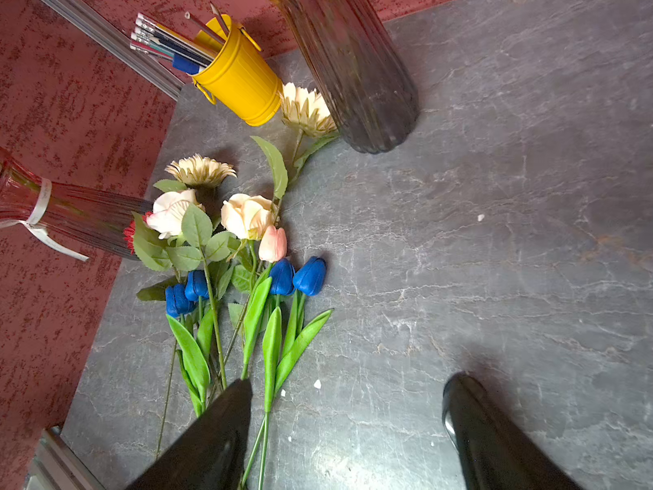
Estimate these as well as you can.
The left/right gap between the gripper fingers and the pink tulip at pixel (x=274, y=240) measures 9.6 cm to the left.
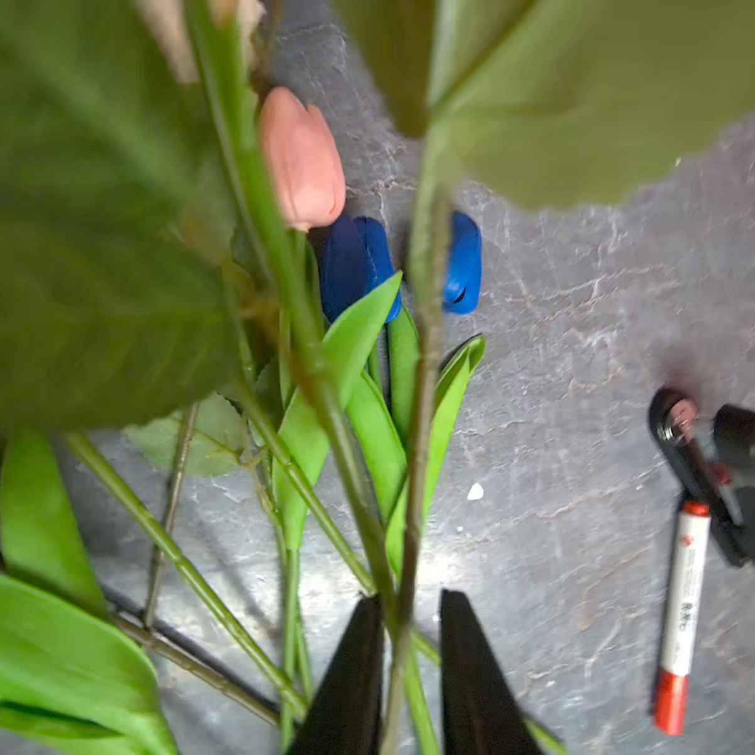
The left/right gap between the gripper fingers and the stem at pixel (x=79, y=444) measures 11.0 cm to the left.
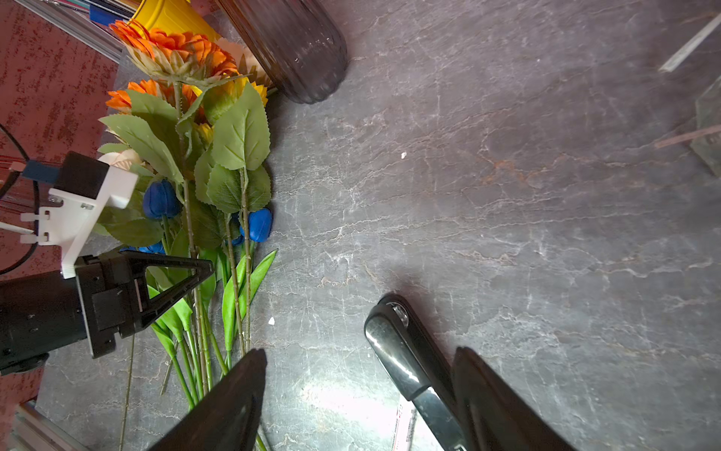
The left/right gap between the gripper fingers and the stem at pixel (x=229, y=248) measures 16.0 cm to the left.
